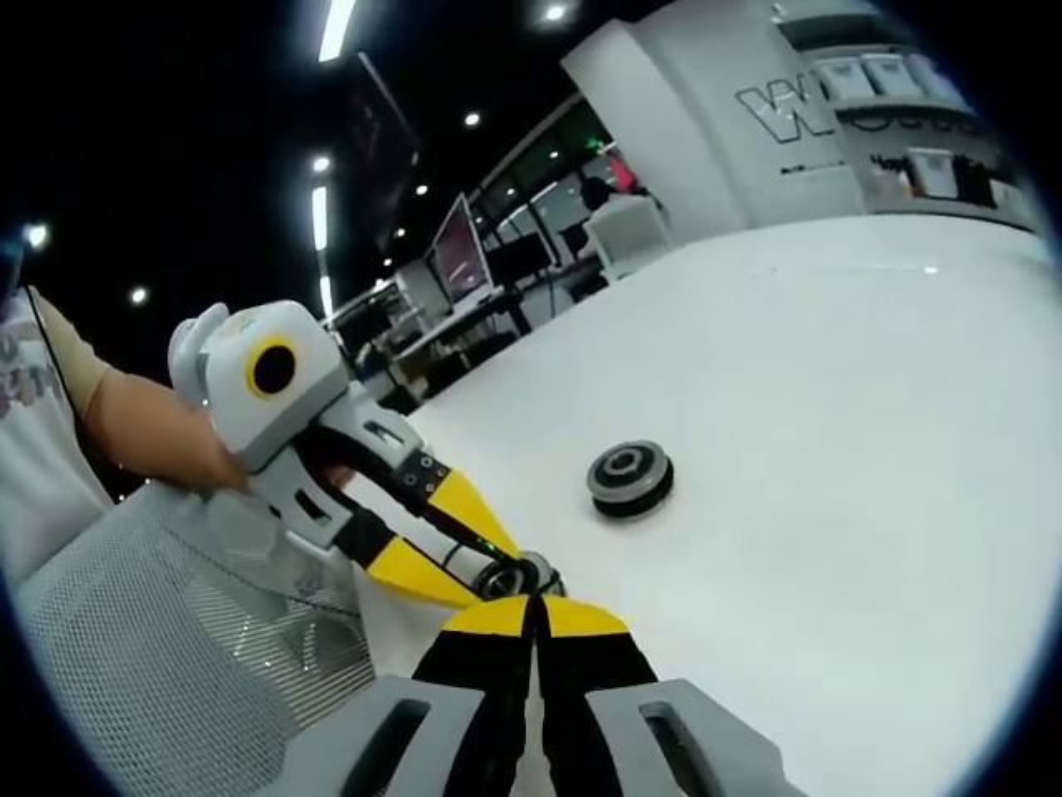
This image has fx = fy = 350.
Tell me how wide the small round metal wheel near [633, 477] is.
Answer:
4.2 centimetres
